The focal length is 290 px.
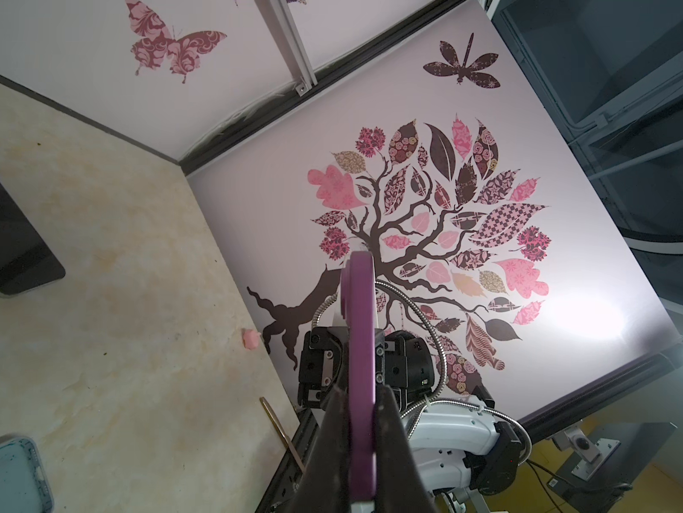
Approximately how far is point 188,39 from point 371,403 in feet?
2.376

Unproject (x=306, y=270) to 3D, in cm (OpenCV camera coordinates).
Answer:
(-9.5, 3.5, 81.1)

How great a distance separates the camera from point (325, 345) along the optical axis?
269 mm

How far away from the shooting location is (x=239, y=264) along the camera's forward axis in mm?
838

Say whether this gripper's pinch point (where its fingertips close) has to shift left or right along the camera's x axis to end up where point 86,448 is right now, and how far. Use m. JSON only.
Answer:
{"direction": "left", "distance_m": 0.272}

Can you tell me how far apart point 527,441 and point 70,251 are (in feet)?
2.210

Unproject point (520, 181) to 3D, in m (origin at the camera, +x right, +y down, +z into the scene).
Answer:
(0.478, -0.187, 0.729)

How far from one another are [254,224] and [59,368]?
542mm

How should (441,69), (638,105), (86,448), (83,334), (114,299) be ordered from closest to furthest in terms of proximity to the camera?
1. (86,448)
2. (83,334)
3. (114,299)
4. (441,69)
5. (638,105)

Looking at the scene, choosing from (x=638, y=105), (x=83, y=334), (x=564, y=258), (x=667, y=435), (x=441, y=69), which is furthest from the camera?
(x=638, y=105)

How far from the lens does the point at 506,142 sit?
737mm

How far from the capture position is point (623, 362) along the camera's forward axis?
683mm

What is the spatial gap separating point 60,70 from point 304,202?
51.0 centimetres

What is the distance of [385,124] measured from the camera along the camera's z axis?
0.787 meters

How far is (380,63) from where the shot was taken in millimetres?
793

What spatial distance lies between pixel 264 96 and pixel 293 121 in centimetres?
9.8

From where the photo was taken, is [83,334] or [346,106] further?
[346,106]

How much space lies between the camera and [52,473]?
29.4 centimetres

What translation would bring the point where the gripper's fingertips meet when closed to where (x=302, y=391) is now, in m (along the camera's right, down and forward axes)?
(-0.041, 0.070, 0.179)

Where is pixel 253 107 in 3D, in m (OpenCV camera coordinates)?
(-0.251, -0.398, 0.819)

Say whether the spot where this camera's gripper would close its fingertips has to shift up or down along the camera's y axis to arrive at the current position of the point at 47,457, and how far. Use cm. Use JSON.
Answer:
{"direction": "down", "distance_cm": 12.9}

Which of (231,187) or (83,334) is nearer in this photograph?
(83,334)

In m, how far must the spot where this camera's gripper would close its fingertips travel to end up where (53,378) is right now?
0.393

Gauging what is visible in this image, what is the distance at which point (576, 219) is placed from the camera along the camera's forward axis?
0.705m

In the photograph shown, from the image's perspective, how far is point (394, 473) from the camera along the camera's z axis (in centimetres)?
6.2

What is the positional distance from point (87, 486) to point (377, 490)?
0.395 metres
